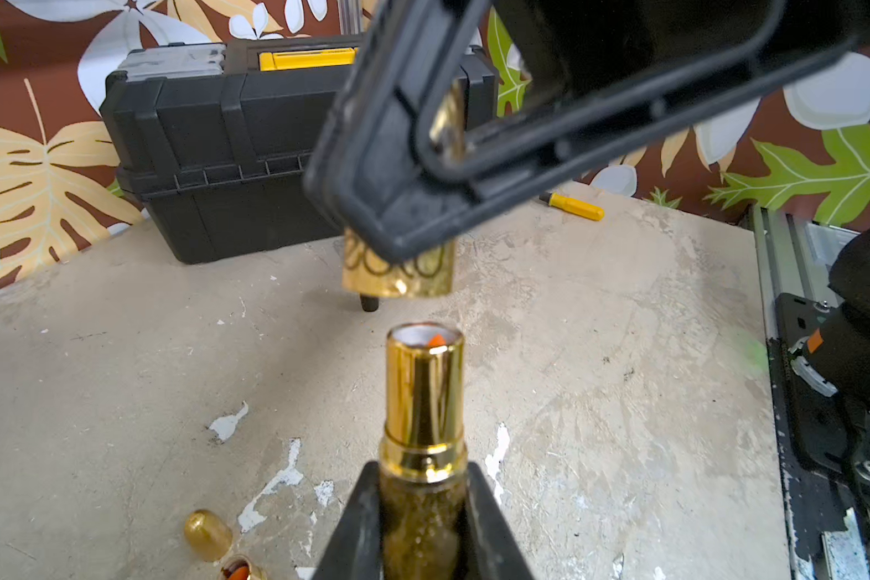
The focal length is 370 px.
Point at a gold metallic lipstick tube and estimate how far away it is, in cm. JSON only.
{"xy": [423, 443], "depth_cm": 7.3}
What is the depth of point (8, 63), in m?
0.383
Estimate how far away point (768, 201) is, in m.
0.539
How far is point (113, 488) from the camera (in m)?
0.262
